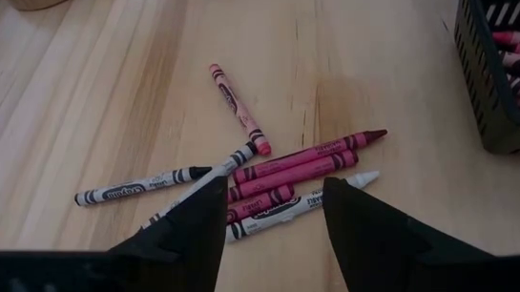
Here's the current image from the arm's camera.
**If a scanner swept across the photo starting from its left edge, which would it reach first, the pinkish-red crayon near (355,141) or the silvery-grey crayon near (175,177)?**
the silvery-grey crayon

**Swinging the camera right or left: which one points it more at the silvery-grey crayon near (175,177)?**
left

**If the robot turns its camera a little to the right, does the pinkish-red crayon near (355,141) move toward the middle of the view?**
yes

